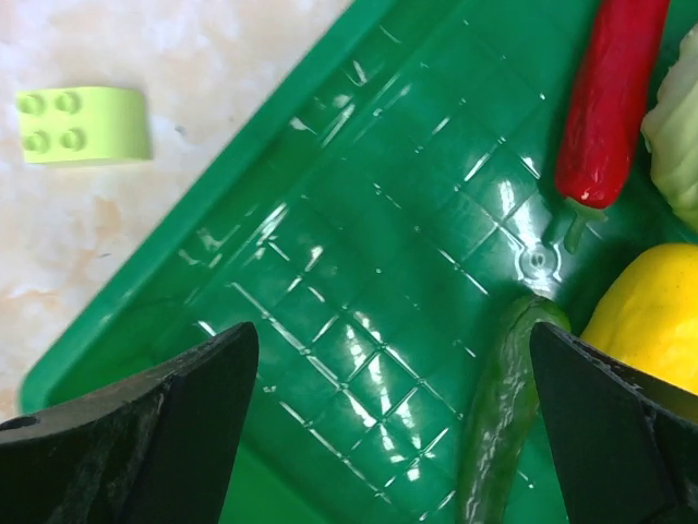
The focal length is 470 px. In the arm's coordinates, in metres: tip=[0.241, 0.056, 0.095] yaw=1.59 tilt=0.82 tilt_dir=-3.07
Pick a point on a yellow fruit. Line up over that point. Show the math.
Yellow fruit: at (670, 317)
Spot straight below the gripper: (405, 299)
Gap right in the image ~ 0.101 m
Gap up in the image ~ 0.000 m
Image right, in the arm's axes = (cos(yaw), sin(yaw)) = (cos(1.59), sin(1.59)) = (-0.019, 1.000)
Image up, in the arm's axes = (-sin(yaw), cos(yaw)) = (-1.000, -0.019)
Move = gap right * image right + gap up * image up = 0.101 * (-0.019, 1.000) + 0.000 * (-1.000, -0.019) = (-0.002, 0.101) m
Goal = tip + move = (0.241, 0.056) + (-0.002, 0.101) = (0.239, 0.157) m
Length of the move = sqrt((-0.002)**2 + 0.101**2) = 0.101 m
Lined up before moving (within 0.02 m)? 0.101 >= 0.02, so no
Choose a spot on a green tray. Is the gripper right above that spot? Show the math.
Green tray: at (352, 234)
Spot straight below the gripper: (405, 299)
Gap right in the image ~ -0.025 m
Gap up in the image ~ 0.031 m
Image right, in the arm's axes = (cos(yaw), sin(yaw)) = (cos(1.59), sin(1.59)) = (-0.019, 1.000)
Image up, in the arm's axes = (-sin(yaw), cos(yaw)) = (-1.000, -0.019)
Move = gap right * image right + gap up * image up = -0.025 * (-0.019, 1.000) + 0.031 * (-1.000, -0.019) = (-0.031, -0.026) m
Goal = tip + move = (0.241, 0.056) + (-0.031, -0.026) = (0.210, 0.030) m
Length of the move = sqrt((-0.031)**2 + (-0.026)**2) = 0.040 m
Lined up (within 0.02 m)? 0.040 >= 0.02, so no
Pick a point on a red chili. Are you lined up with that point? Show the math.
Red chili: at (615, 70)
Spot straight below the gripper: (405, 299)
Gap right in the image ~ 0.087 m
Gap up in the image ~ 0.098 m
Image right, in the arm's axes = (cos(yaw), sin(yaw)) = (cos(1.59), sin(1.59)) = (-0.019, 1.000)
Image up, in the arm's axes = (-sin(yaw), cos(yaw)) = (-1.000, -0.019)
Move = gap right * image right + gap up * image up = 0.087 * (-0.019, 1.000) + 0.098 * (-1.000, -0.019) = (-0.100, 0.085) m
Goal = tip + move = (0.241, 0.056) + (-0.100, 0.085) = (0.141, 0.141) m
Length of the move = sqrt((-0.100)**2 + 0.085**2) = 0.131 m
Lined up (within 0.02 m)? 0.131 >= 0.02, so no
